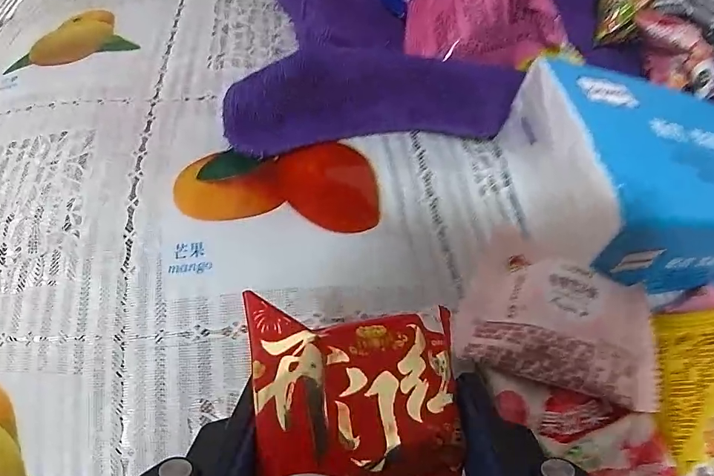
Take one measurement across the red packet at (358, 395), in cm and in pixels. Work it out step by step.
Physical size ~ 4.2 cm
Endpoints: (254, 400), (453, 392)
Size in pixels = sqrt((453 - 254)**2 + (400 - 392)**2) = 199 px
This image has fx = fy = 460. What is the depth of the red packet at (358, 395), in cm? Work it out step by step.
Depth = focal length * physical size / size in pixels = 460 * 4.2 / 199 = 9.7 cm
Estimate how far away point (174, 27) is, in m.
0.229
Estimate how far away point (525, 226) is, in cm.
19.1
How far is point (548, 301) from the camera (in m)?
0.136
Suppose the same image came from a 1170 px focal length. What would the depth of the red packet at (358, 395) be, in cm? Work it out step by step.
Depth = focal length * physical size / size in pixels = 1170 * 4.2 / 199 = 24.7 cm
